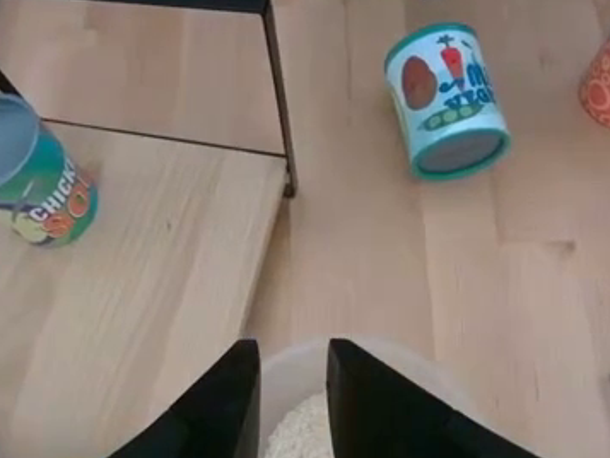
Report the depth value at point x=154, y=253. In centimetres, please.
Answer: I'd estimate 35.0 centimetres.
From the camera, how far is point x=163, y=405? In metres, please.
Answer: Looks like 0.312 metres.
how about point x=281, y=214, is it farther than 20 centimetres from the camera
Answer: yes
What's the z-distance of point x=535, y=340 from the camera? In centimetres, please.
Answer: Depth: 36.0 centimetres.
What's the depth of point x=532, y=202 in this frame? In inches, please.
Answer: I'd say 15.7 inches.
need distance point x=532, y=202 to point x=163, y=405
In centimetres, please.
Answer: They're about 27.9 centimetres apart.
